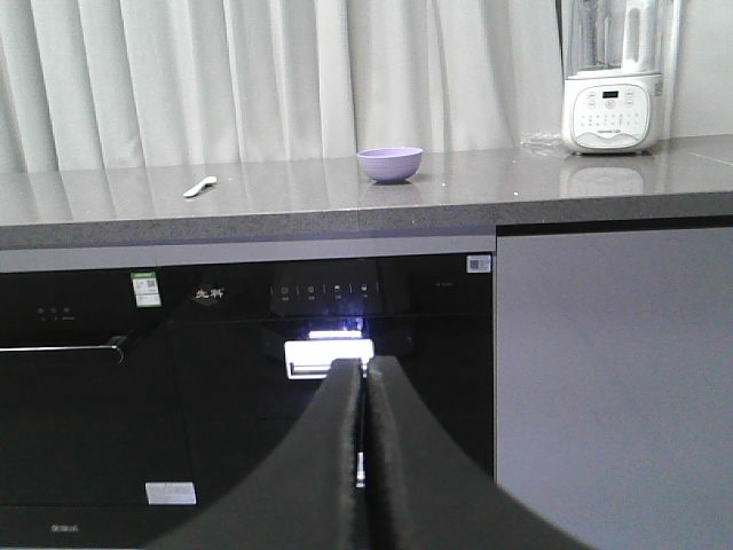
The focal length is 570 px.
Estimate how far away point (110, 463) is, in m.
1.04
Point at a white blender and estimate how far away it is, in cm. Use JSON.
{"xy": [612, 103], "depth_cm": 120.2}
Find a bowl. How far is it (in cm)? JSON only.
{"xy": [395, 163], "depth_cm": 106.8}
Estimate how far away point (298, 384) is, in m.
0.97
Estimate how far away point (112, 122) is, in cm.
157.4
